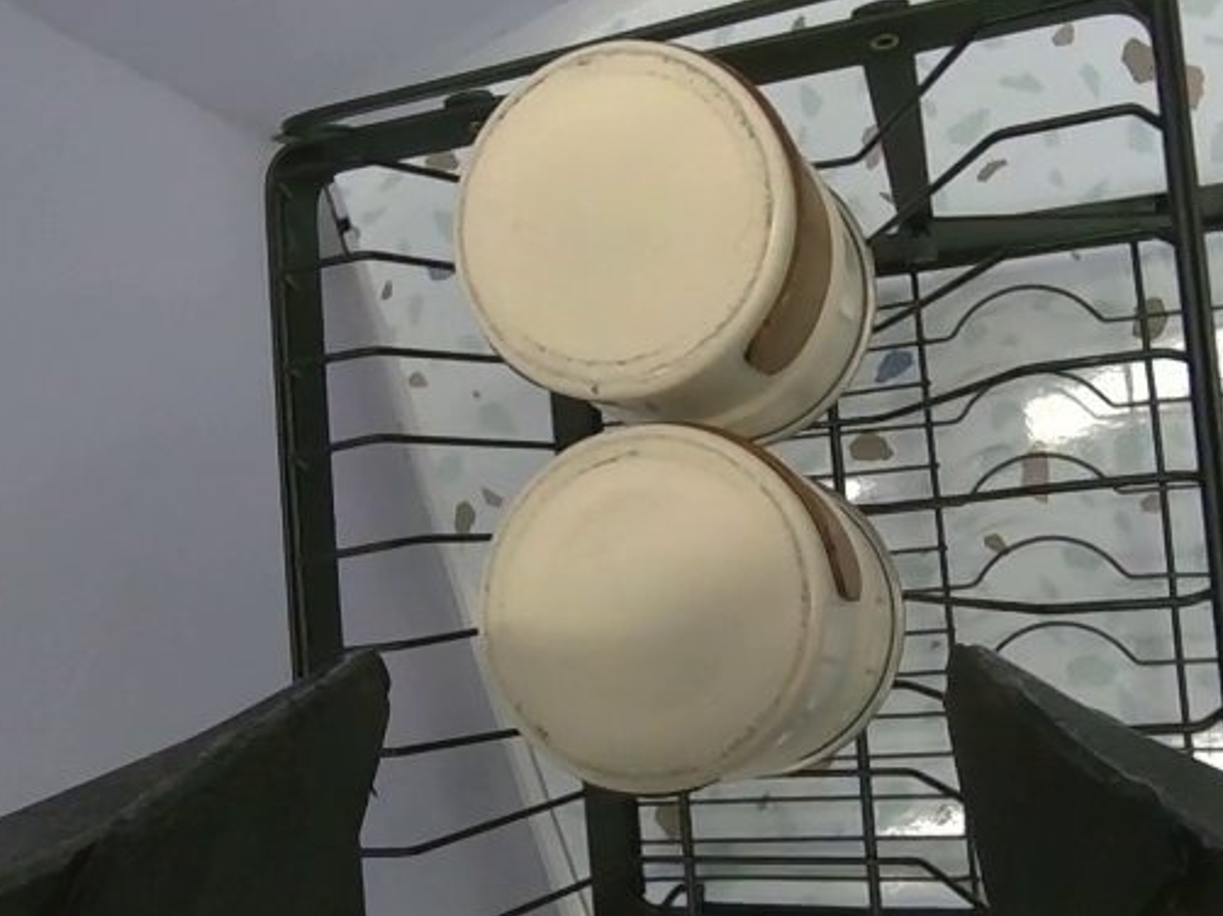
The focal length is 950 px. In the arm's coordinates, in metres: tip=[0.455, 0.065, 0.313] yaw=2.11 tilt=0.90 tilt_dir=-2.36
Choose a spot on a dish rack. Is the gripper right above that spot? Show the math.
Dish rack: pixel (1194, 322)
Going straight down, the gripper lands at: (691, 649)
Offset right in the picture: about 0.086 m
Offset up in the picture: about 0.059 m
Picture right, in the arm's axes = (cos(yaw), sin(yaw)) = (cos(2.11), sin(2.11)) = (-0.513, 0.858)
Picture up, in the arm's axes = (-sin(yaw), cos(yaw)) = (-0.858, -0.513)
Move = offset right * picture right + offset up * picture up = 0.086 * (-0.513, 0.858) + 0.059 * (-0.858, -0.513) = (-0.095, 0.044) m
Goal = tip + move = (0.455, 0.065) + (-0.095, 0.044) = (0.360, 0.109) m
Length of the move = sqrt((-0.095)^2 + 0.044^2) = 0.105 m
Lined up (within 0.02 m)? 0.105 >= 0.02, so no
